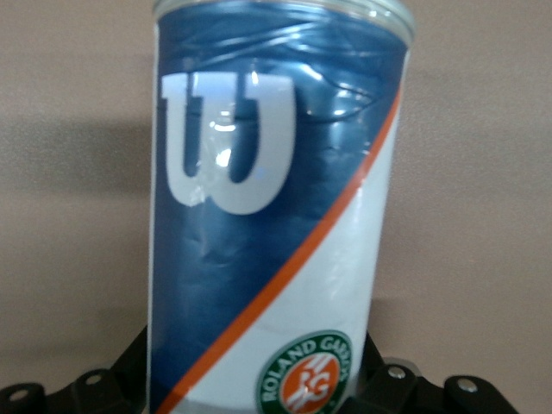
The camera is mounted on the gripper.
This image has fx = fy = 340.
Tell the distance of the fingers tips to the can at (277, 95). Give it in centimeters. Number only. 12.2
